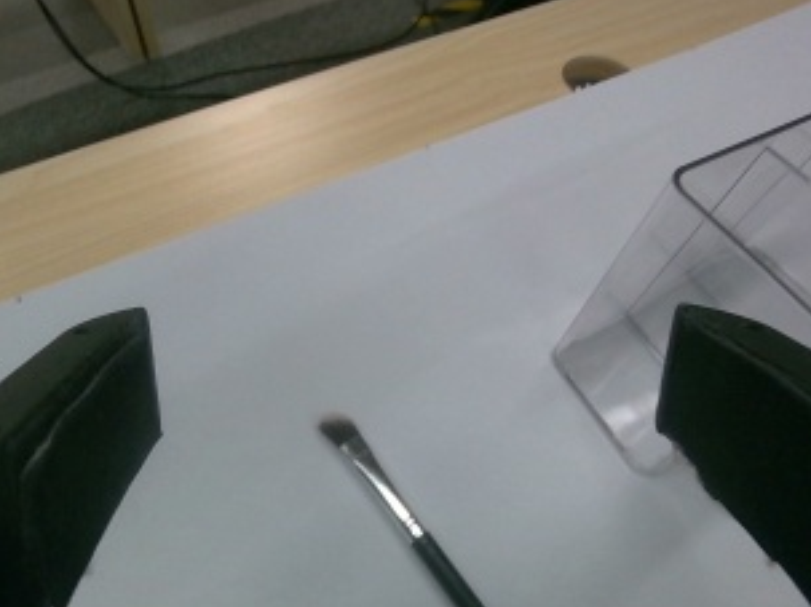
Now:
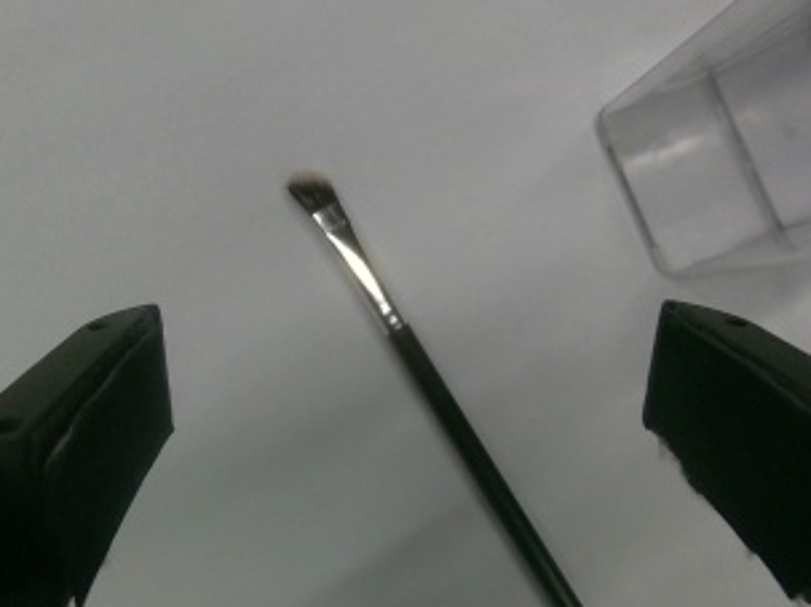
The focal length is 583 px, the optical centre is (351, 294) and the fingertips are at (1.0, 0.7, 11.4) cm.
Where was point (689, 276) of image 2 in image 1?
[659, 472]
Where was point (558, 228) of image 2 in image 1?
[541, 442]
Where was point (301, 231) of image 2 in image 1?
[332, 461]
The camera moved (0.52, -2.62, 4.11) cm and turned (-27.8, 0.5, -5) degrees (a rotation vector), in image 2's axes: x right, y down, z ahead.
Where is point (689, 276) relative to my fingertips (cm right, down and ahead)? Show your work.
Same point in image 1: (659, 472)
Lens distortion: small
Without the rotation = (659, 472) rotated by (27.8, -0.5, 5) degrees = (638, 208)
Disparity in y = 208 - 276 = -68 px
Pixels from centre = 208 - 294 = -86 px
Depth = (focal length * move down - pixels from centre * move ahead) / disparity = (583 * (-2.62) - (-86) * 4.11) / (-68) = (-1527.46 - (-353.46)) / (-68) = -1174 / (-68) = 17.3 cm
Right of the camera = (x - centre x) * depth / focal length = (689 - 351) * 17.3 / 583 = 10.0 cm
Down from the camera = (y - centre y) * depth / focal length = (276 - 294) * 17.3 / 583 = -0.5 cm
From the fingertips = (right, down, depth) - fingertips = (10.0, -0.5, 17.3) - (1.0, 0.7, 11.4) = (9.0, -1.2, 5.9) cm
Would the fingertips close on that exact spot? no
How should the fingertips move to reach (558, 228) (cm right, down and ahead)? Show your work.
Same point in image 1: (541, 442)
Lens distortion: small
Without the rotation = (541, 442) rotated by (27.8, -0.5, 5) degrees = (533, 170)
Disparity in y = 170 - 228 = -58 px
Pixels from centre = 170 - 294 = -124 px
Depth = (focal length * move down - pixels from centre * move ahead) / disparity = (583 * (-2.62) - (-124) * 4.11) / (-58) = (-1527.46 - (-509.64)) / (-58) = -1017.82 / (-58) = 17.5 cm
Right of the camera = (x - centre x) * depth / focal length = (558 - 351) * 17.5 / 583 = 6.2 cm
Down from the camera = (y - centre y) * depth / focal length = (228 - 294) * 17.5 / 583 = -2.0 cm
From the fingertips = (right, down, depth) - fingertips = (6.2, -2.0, 17.5) - (1.0, 0.7, 11.4) = (5.2, -2.7, 6.1) cm
Would the fingertips close on that exact spot? no
